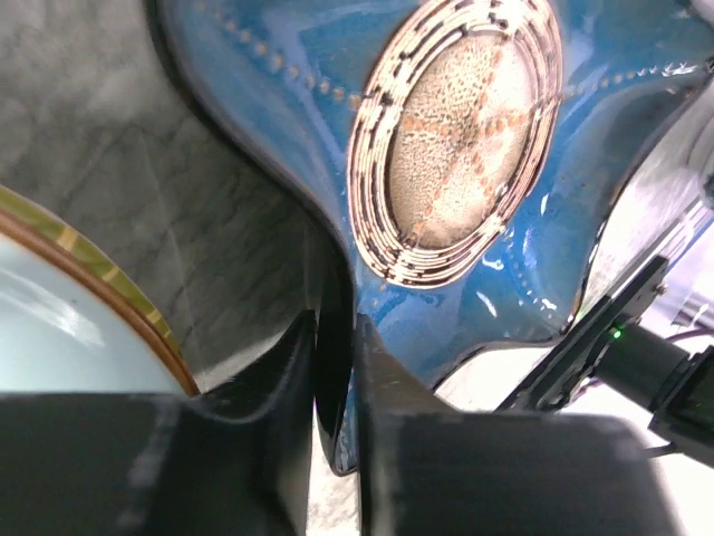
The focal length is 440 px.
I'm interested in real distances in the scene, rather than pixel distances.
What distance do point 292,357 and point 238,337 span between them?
45mm

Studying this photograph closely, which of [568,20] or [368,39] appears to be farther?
[568,20]

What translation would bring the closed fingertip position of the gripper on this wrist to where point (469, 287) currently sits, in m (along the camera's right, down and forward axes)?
(0.053, -0.011, 0.033)

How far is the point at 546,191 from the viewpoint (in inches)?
7.33

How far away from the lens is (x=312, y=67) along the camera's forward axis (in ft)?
0.345

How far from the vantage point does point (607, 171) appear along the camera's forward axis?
182mm

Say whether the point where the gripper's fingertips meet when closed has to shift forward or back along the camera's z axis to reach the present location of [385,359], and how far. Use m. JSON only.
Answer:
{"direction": "back", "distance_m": 0.049}

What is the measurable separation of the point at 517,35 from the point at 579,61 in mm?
39

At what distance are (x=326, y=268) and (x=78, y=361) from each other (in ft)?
0.204

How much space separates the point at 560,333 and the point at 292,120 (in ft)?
0.529

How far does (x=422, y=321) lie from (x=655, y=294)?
0.389 meters

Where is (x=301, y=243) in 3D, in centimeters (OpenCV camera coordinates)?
(-1.7, -0.8, 13.7)

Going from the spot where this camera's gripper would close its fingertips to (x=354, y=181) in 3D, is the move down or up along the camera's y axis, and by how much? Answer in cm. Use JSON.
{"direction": "up", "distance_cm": 4.4}

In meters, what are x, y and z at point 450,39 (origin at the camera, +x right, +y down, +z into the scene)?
(0.027, -0.065, 0.122)

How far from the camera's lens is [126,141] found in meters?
0.093

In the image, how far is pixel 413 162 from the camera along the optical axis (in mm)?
138

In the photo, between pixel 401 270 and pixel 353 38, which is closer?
pixel 353 38

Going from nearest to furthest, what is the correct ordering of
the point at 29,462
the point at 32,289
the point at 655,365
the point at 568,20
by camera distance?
the point at 29,462
the point at 32,289
the point at 568,20
the point at 655,365

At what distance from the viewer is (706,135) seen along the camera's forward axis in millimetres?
343

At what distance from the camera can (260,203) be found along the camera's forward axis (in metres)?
0.121

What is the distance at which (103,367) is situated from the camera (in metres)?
0.079

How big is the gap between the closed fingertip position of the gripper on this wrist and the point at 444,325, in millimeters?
46

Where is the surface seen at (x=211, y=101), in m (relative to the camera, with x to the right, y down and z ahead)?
(-0.031, -0.037, 0.094)

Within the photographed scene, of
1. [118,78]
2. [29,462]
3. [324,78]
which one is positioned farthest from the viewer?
[324,78]

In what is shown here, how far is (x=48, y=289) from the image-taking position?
0.065 metres

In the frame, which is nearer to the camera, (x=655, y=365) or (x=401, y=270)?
(x=401, y=270)

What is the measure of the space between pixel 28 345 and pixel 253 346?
0.255 ft
